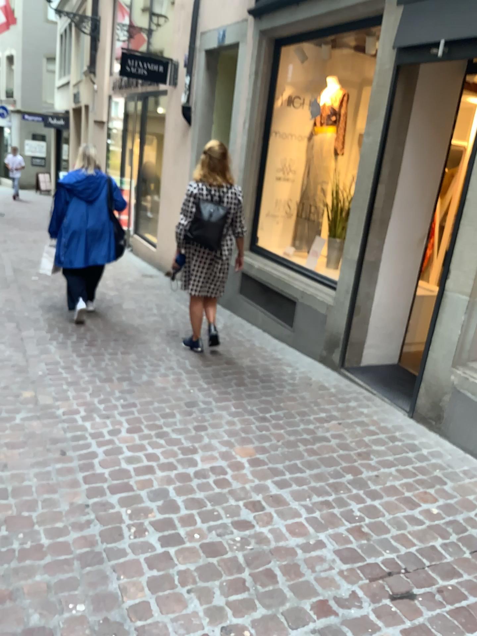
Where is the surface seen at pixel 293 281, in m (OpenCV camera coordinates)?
(0.48, -0.26, 4.65)

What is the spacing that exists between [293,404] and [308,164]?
8.30ft

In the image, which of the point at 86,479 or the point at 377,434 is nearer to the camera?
the point at 86,479

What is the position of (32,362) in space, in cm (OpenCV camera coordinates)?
(-146, 37, 380)

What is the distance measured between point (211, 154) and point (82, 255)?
1.60 m

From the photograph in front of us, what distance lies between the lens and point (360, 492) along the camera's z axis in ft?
8.25

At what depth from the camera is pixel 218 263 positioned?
4.09 m

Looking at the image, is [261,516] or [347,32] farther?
[347,32]

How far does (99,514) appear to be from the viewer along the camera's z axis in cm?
221

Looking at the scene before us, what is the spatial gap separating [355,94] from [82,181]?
2.40 metres

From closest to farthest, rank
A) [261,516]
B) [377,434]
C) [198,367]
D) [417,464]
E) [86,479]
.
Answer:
[261,516] → [86,479] → [417,464] → [377,434] → [198,367]

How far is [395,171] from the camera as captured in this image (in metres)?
3.67

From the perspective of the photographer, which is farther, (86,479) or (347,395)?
(347,395)

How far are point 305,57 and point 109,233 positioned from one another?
2338 millimetres

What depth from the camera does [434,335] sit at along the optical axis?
10.4ft

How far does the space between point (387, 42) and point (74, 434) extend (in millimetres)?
2929

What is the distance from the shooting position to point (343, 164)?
15.0 ft

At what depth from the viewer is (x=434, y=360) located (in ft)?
10.4

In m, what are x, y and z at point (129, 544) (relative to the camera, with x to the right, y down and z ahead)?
(-0.41, 0.89, 2.05)

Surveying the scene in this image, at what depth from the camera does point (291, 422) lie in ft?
10.4

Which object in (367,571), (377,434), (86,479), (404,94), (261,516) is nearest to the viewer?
(367,571)

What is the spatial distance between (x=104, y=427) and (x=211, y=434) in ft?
1.94

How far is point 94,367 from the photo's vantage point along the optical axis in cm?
381
